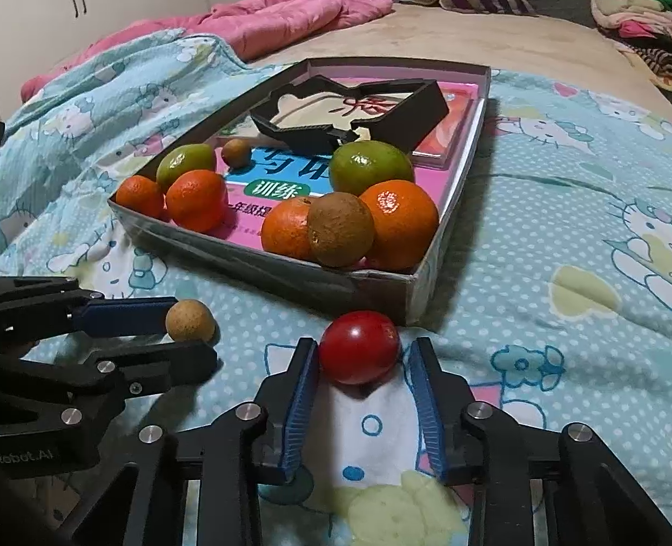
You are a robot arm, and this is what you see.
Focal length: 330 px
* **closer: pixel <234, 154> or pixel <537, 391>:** Pixel <537, 391>
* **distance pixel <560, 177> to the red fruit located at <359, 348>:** 17.7 cm
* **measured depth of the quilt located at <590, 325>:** 10.6 cm
